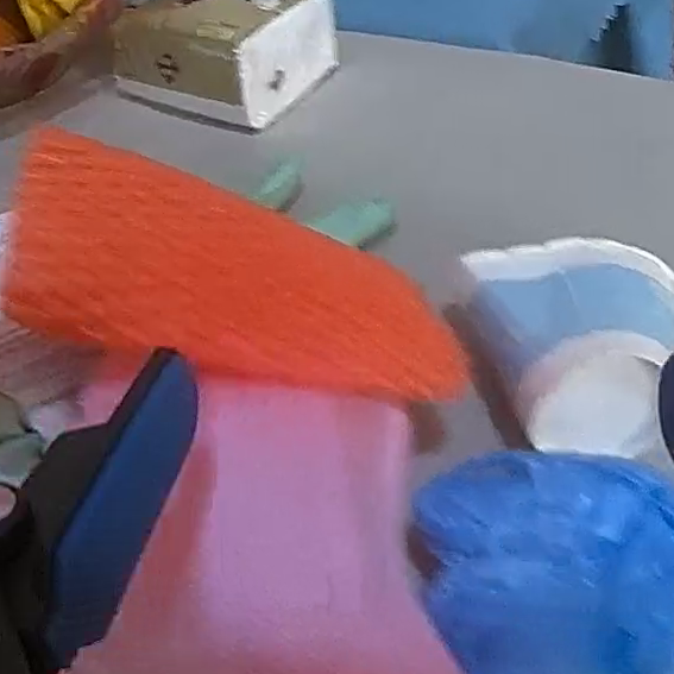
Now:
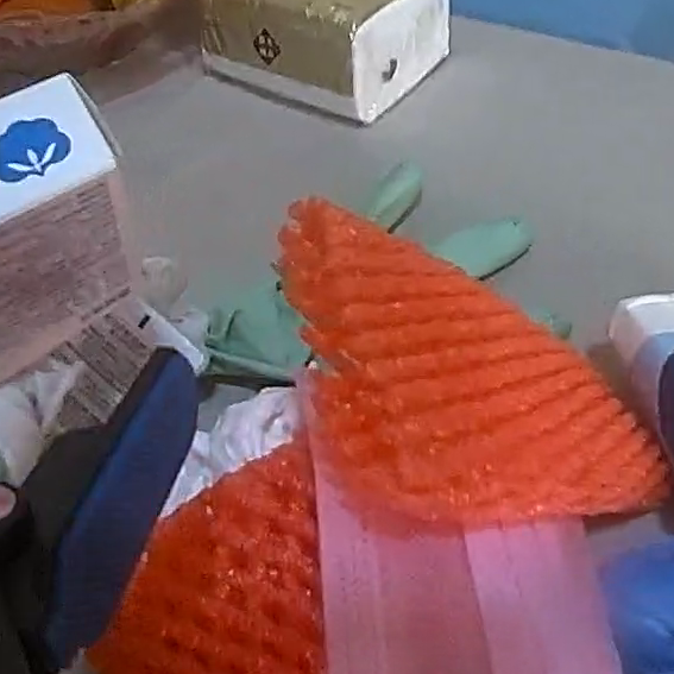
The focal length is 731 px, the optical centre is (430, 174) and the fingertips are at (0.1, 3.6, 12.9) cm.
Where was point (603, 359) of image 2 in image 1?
[454, 310]
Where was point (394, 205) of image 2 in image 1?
[273, 193]
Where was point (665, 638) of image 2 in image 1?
[473, 531]
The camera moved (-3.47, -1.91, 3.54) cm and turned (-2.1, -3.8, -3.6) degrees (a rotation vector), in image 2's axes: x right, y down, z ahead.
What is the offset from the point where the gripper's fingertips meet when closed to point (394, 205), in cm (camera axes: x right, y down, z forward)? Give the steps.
Same point in image 1: (273, 193)
Lens distortion: small
Corrected for the turn = (273, 193) rotated by (2.1, 3.8, 3.6) degrees = (323, 158)
Parallax in x = 323 - 394 = -71 px
Pixels from centre = 323 - 430 = -107 px
Depth = (focal length × move right - pixels from centre × move ahead) / parallax = (731 × (-3.47) - (-107) × 3.54) / (-71) = (-2536.57 - (-378.78)) / (-71) = -2157.79 / (-71) = 30.4 cm
Right of the camera = (x - centre x) × depth / focal length = (394 - 430) × 30.4 / 731 = -1.5 cm
Down from the camera = (y - centre y) × depth / focal length = (205 - 174) × 30.4 / 731 = 1.3 cm
Offset = (right, down, depth) - fingertips = (-1.5, 1.3, 30.4) - (0.1, 3.6, 12.9) = (-1.6, -2.3, 17.5) cm
Between the fingers? no
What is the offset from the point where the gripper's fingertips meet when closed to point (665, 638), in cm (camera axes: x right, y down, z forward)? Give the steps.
Same point in image 1: (473, 531)
Lens distortion: too large to triangulate
Depth by eye ≈ 13.0 cm
Right of the camera ≈ 5.1 cm
Down from the camera ≈ 10.2 cm
Offset = (right, down, depth) - fingertips = (5.1, 10.2, 13.0) - (0.1, 3.6, 12.9) = (5.0, 6.6, 0.1) cm
Between the fingers? no
